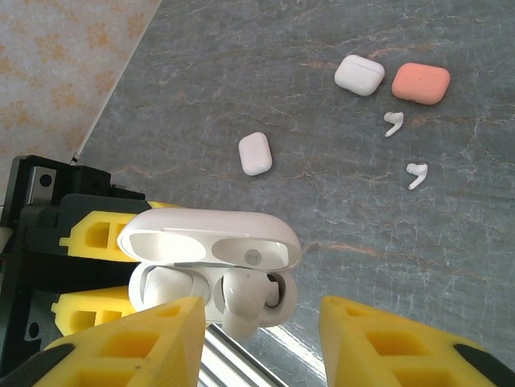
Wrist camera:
(1) What's the coral case at (421, 82)'s width?
a: 6 cm
b: 11 cm
Solution: a
(2) Which has more distance from the camera: the coral case at (421, 82) or the small closed white case at (255, 153)?
a: the small closed white case
b: the coral case
Solution: a
